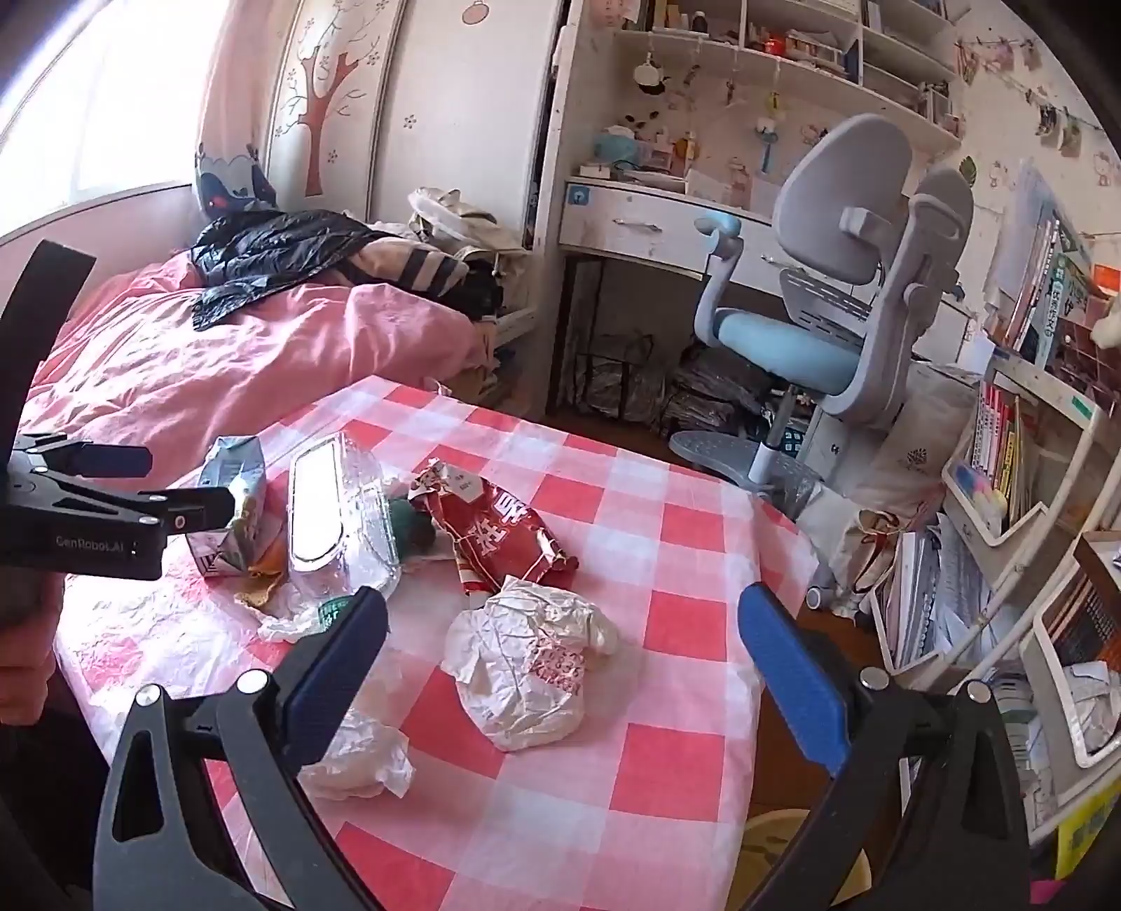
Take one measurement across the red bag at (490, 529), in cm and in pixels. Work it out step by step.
True size ≈ 5.9 cm
Edges: (455, 560), (523, 502)
Size in the image = √((523 − 455)² + (560 − 502)²) = 89 px
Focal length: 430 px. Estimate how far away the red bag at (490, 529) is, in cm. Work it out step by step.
Distance from the camera = focal length × true size / size in the image = 430 × 5.9 / 89 = 28.5 cm
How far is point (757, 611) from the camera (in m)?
0.10
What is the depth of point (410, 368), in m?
0.54
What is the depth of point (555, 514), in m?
0.32
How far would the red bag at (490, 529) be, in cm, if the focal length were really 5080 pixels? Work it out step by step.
Distance from the camera = focal length × true size / size in the image = 5080 × 5.9 / 89 = 336.8 cm
